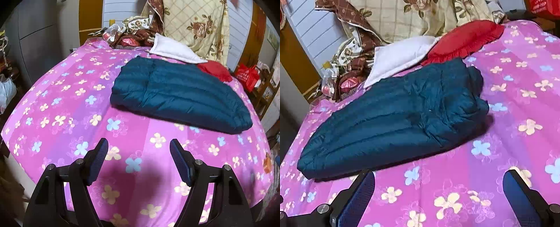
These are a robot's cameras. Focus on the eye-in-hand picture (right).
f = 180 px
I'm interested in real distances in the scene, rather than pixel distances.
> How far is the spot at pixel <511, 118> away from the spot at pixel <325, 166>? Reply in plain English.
In the real scene, the spot at pixel <511, 118> and the spot at pixel <325, 166> are separated by 45.8 centimeters, point to point.
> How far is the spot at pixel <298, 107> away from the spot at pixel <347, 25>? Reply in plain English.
In the real scene, the spot at pixel <298, 107> and the spot at pixel <347, 25> are separated by 112.1 centimeters, point to point.
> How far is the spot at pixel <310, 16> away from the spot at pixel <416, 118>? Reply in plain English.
In the real scene, the spot at pixel <310, 16> and the spot at pixel <416, 118> are separated by 142.5 centimeters, point to point.
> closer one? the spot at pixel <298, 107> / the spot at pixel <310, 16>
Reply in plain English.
The nearer to the camera, of the spot at pixel <298, 107> and the spot at pixel <310, 16>, is the spot at pixel <310, 16>.
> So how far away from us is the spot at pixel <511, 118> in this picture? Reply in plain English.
The image puts the spot at pixel <511, 118> at a depth of 32.0 centimeters.
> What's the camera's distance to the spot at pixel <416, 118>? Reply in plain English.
Along the camera's viewing axis, the spot at pixel <416, 118> is 36.3 centimeters out.
